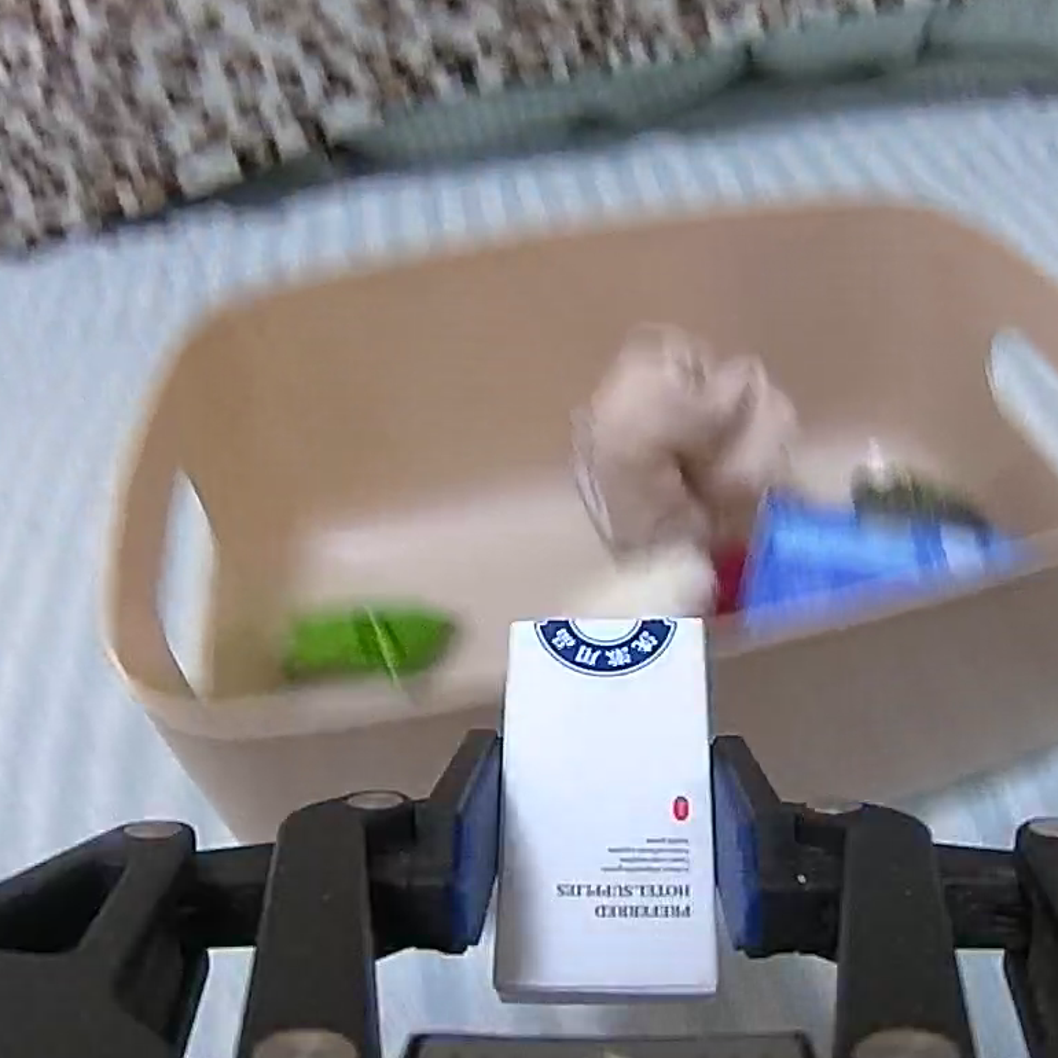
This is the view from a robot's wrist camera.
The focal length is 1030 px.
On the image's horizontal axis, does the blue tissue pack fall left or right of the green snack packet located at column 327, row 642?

Right

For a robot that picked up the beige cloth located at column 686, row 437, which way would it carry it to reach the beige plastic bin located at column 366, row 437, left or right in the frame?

Left

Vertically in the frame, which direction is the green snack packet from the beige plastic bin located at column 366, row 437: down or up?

Down

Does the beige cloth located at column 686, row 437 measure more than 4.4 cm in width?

Yep

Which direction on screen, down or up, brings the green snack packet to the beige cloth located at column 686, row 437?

Up

